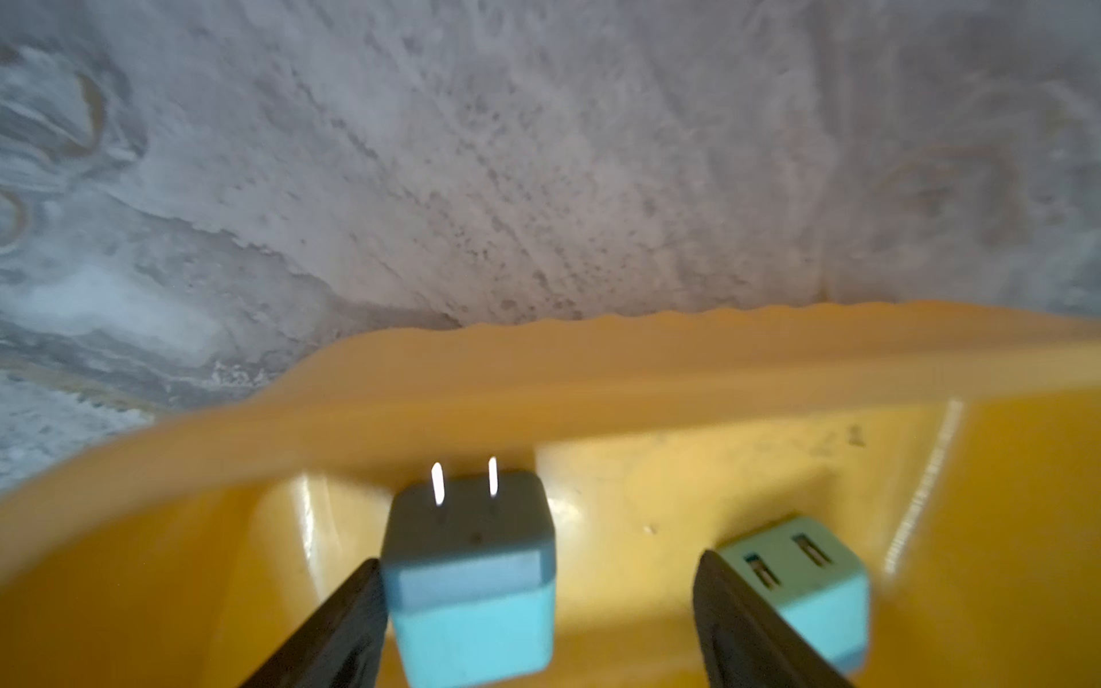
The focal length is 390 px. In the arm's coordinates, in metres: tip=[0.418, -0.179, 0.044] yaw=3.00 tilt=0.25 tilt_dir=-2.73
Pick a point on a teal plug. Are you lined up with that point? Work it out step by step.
Teal plug: at (471, 589)
Going straight down, the gripper lands at: (541, 569)
Offset right in the image: about -0.018 m
Offset up in the image: about 0.004 m
Image right, in the arm's axes = (cos(yaw), sin(yaw)) = (cos(3.00), sin(3.00)) = (-0.990, 0.141)
Image up, in the arm's axes = (-sin(yaw), cos(yaw)) = (-0.141, -0.990)
Move = offset right * image right + offset up * image up = -0.018 * (-0.990, 0.141) + 0.004 * (-0.141, -0.990) = (0.017, -0.006) m
New position = tip + move = (0.418, -0.179) + (0.017, -0.006) = (0.435, -0.185) m
Distance to move = sqrt(0.017^2 + (-0.006)^2) = 0.018 m
Lined up (within 0.02 m)? 0.018 < 0.02, so yes
